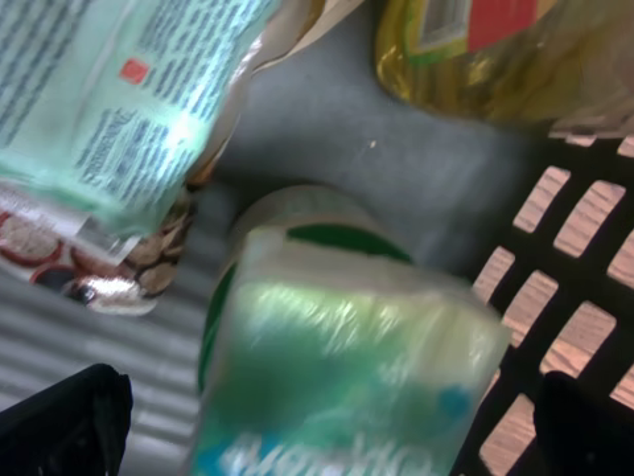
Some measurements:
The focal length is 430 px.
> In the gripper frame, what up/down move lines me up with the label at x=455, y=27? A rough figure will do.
7 centimetres up
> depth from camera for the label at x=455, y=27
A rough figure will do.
10 centimetres
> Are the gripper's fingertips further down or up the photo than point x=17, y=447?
up
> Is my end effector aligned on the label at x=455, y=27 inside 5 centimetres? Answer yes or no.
no
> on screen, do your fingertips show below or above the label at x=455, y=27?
below
